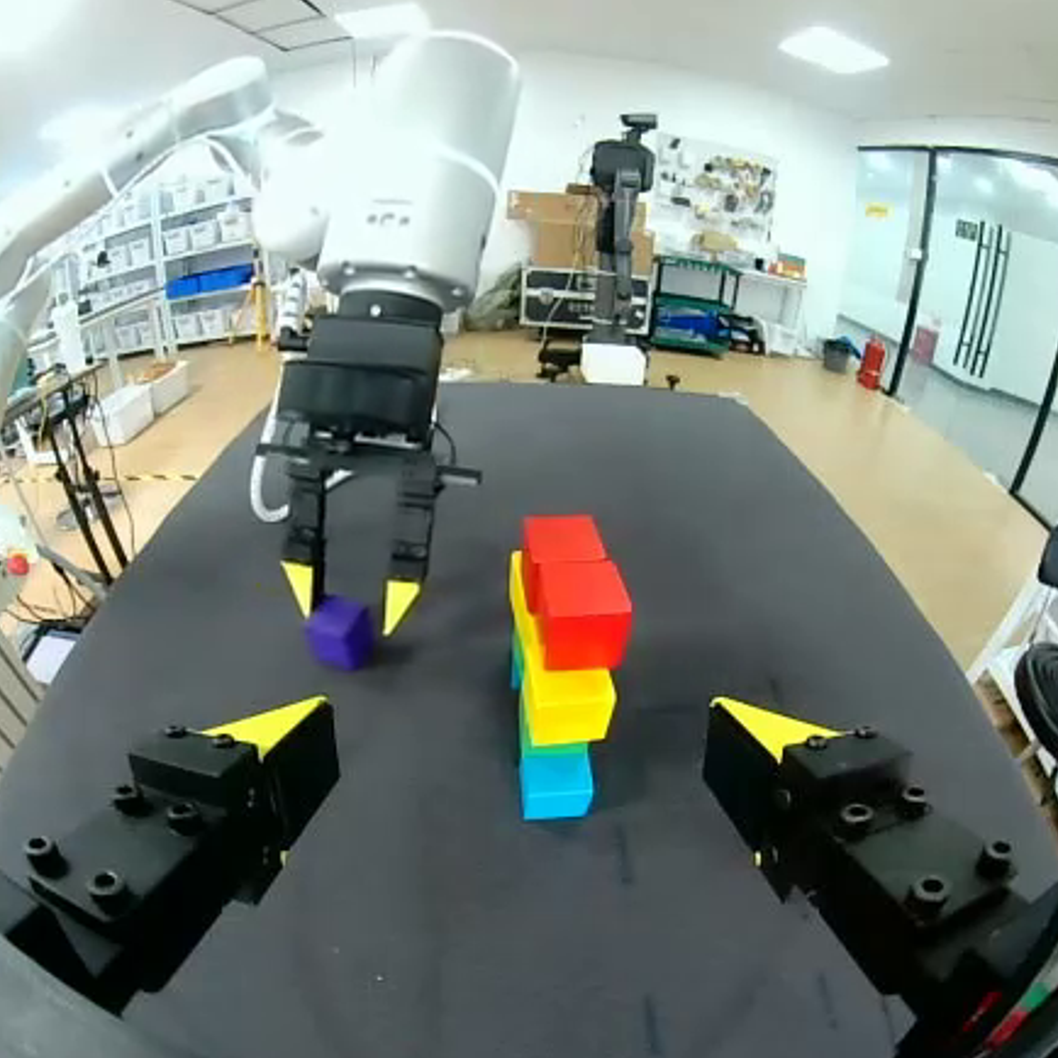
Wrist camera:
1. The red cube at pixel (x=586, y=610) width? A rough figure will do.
3 cm
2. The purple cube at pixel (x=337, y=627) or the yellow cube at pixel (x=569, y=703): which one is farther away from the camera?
The purple cube
